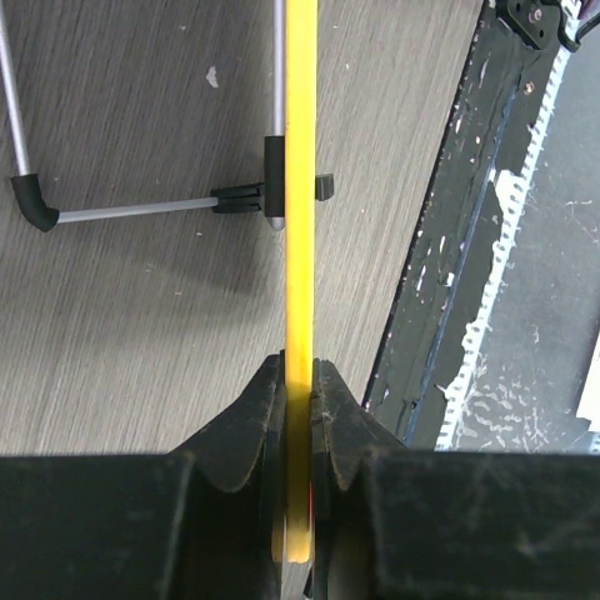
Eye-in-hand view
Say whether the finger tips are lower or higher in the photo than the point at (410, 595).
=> In the photo, the finger tips appear higher than the point at (410, 595).
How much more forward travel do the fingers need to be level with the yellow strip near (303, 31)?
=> Around 0.7 in to go.
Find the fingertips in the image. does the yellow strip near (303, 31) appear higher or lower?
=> In the image, the yellow strip near (303, 31) appears higher than the fingertips.
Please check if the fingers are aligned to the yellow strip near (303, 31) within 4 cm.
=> no
